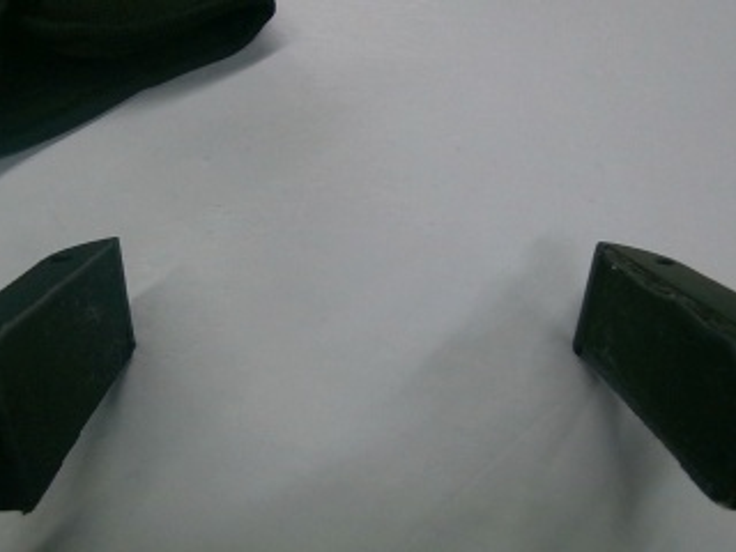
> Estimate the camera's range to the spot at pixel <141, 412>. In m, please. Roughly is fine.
That's 0.09m.
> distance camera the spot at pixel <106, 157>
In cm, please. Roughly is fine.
The spot at pixel <106, 157> sits about 11cm away.
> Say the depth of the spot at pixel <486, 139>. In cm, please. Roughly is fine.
Maybe 13cm.
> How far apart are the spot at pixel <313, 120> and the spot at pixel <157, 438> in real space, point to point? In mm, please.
About 80mm.
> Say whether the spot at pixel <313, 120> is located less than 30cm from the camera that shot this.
Yep
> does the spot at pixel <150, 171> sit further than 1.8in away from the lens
Yep
